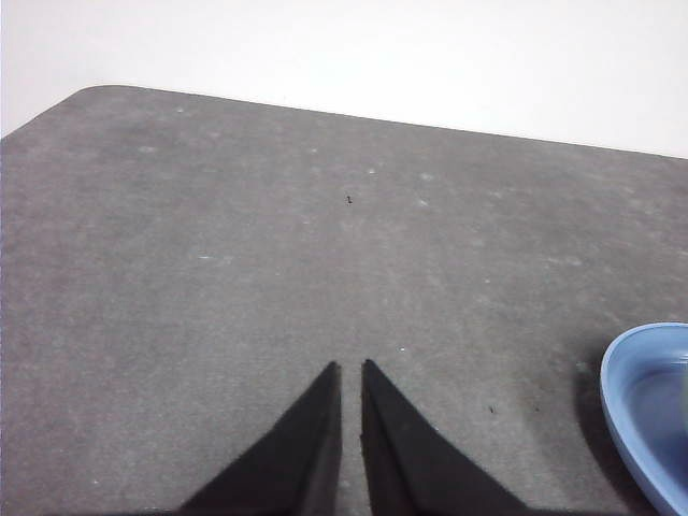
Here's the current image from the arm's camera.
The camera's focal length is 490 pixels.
Prompt: What is the true 3D distance from the point at x=597, y=323 to the point at x=256, y=453? Report lengths in m.
Response: 0.349

Prompt: At what distance from the camera does the point at x=44, y=105 appear? Report lengths in m.
Response: 0.676

Prompt: I'm trying to tell which is farther from the camera, the point at x=256, y=453 or the point at x=162, y=466.
Response: point at x=162, y=466

Prompt: Distance, the point at x=44, y=105 to the point at x=633, y=310? Report lengths in m.
Response: 0.752

